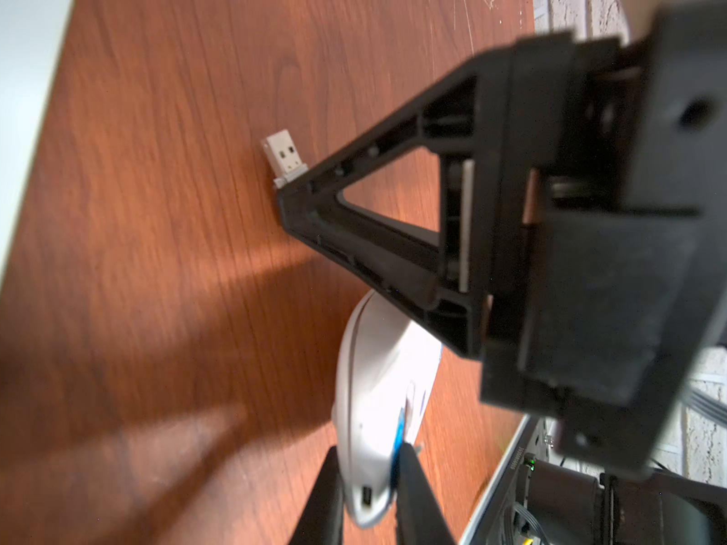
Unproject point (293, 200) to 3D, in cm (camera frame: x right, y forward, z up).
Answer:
(-2.4, 10.8, 2.3)

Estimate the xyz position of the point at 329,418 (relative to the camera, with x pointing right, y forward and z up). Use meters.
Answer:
(-0.015, 0.132, -0.060)

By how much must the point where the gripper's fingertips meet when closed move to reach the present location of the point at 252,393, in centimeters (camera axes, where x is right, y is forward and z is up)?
(-4.2, 1.4, 1.3)

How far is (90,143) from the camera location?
3.11 inches

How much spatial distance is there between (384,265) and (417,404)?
0.047 metres

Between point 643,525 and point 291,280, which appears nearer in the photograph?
point 291,280

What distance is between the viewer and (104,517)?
0.078m

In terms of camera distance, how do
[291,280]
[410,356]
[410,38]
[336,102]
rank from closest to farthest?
1. [410,356]
2. [291,280]
3. [336,102]
4. [410,38]

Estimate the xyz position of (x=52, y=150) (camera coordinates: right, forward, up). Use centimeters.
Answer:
(-7.2, 7.4, 2.6)

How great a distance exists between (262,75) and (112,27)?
0.044 meters

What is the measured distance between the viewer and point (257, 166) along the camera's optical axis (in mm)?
112

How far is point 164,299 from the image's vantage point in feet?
0.294

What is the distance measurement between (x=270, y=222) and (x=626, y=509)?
343mm

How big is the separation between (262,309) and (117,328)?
0.041 metres

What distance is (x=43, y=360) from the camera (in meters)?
0.072

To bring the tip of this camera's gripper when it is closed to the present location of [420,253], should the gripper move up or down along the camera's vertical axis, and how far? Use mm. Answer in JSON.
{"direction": "up", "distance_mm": 58}

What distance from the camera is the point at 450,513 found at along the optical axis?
206 millimetres

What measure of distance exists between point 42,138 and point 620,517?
15.50 inches

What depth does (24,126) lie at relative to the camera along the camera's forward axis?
6.6cm

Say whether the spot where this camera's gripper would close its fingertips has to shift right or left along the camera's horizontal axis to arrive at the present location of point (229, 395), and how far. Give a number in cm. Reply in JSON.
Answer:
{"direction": "left", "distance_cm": 4.8}

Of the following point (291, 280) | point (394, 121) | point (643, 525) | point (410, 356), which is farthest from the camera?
point (643, 525)

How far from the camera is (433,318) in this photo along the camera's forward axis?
0.088m

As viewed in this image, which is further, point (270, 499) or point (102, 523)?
point (270, 499)

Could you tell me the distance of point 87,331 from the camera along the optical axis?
0.253ft

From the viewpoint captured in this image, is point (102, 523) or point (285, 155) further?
point (285, 155)

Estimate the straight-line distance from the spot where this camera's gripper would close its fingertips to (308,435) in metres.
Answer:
0.041

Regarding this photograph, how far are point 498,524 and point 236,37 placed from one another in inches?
13.43
